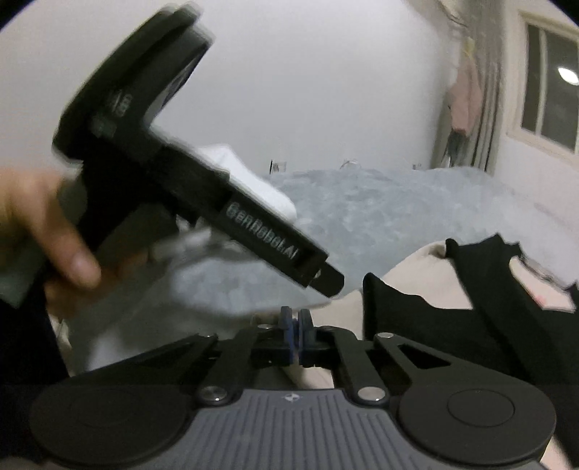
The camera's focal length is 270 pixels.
the point at column 270, row 33/the point at column 339, row 67 closer to camera: the point at column 270, row 33
lens-to-point at column 108, row 327 distance: 6.1 inches
the point at column 301, row 62 z distance from camera: 40.8 inches
camera-to-point at column 288, row 167 distance: 52.2 inches
depth to the point at column 313, row 33: 38.3 inches
range the point at column 313, row 33 to the point at column 339, row 67: 10.0 inches
viewer distance to the point at column 312, row 58: 41.5 inches
